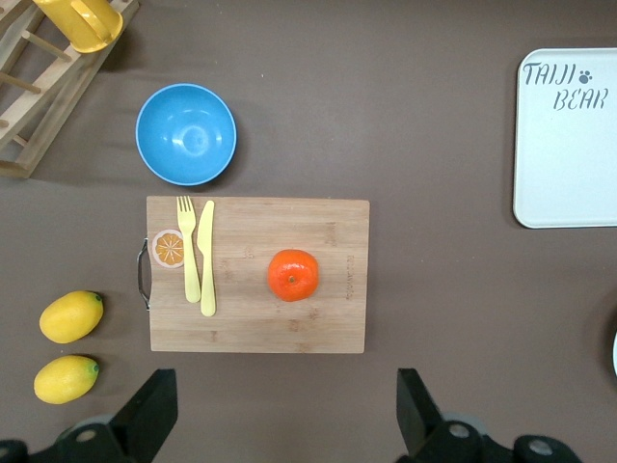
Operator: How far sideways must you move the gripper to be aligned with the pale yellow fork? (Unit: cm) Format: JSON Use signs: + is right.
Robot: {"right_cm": -17.3}
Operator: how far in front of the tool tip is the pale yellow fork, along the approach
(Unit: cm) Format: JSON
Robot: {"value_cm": 38.9}
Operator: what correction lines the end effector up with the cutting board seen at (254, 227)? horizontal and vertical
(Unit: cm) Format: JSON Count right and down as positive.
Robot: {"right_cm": -7.6, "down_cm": -4.0}
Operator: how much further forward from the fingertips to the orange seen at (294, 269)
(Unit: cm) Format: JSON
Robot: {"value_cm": 34.5}
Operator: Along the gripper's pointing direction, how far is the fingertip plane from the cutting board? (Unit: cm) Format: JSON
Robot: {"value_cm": 39.8}
